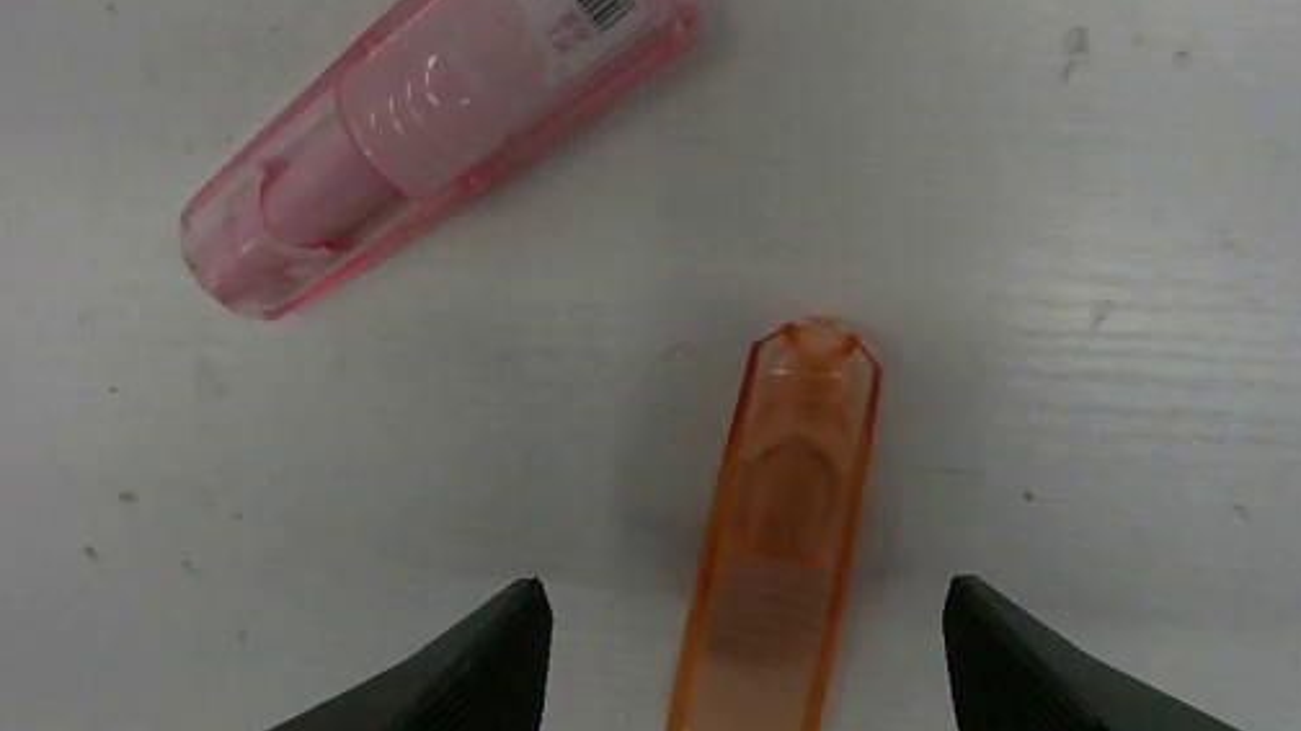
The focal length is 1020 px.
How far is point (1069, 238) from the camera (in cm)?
14.9
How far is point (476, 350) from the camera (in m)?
0.16
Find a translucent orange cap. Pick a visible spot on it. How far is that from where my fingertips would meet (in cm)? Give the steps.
Where the fingertips would meet: at (748, 582), depth ≈ 14.9 cm
Translucent orange cap: at (775, 574), depth ≈ 16.1 cm
Ahead = object depth − fingertip depth = 16.1 − 14.9 = 1.2 cm
Right of the fingertips ≈ 0.4 cm
Down from the fingertips ≈ 0.0 cm
Straight-line distance = √(ahead² + right² + down²) = √(1.2² + 0.4² + 0.0²) = 1.3 cm
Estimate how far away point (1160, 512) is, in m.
0.17
